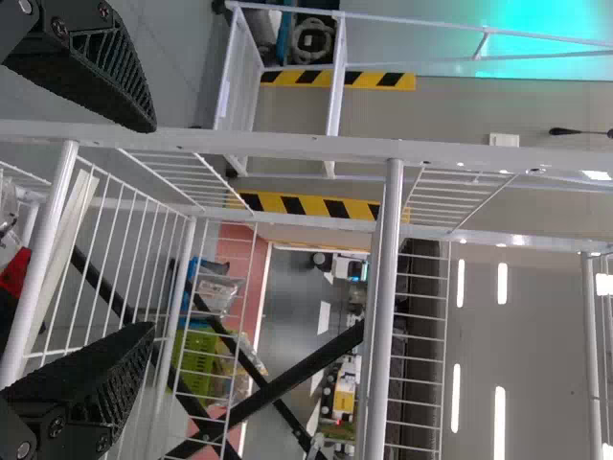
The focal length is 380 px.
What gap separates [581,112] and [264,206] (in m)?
1.377

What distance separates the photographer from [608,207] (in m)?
1.432

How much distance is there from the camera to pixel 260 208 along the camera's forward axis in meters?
1.650

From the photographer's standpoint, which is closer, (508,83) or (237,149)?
(237,149)

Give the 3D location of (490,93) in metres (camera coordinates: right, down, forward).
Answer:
(0.803, -0.577, 1.621)

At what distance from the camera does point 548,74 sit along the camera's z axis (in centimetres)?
162.0

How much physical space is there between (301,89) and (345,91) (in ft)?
0.678

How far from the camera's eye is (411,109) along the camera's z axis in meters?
1.653

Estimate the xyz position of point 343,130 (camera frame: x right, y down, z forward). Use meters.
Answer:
(0.167, -0.425, 1.677)

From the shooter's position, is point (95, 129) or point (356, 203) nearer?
point (95, 129)

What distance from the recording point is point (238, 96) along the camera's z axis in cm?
161.8

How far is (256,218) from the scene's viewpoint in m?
0.551

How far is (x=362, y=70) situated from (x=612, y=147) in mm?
1074

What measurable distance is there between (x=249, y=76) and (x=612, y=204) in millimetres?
1589

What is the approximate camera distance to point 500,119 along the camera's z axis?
158.2cm

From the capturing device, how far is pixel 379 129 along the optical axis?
64.97 inches
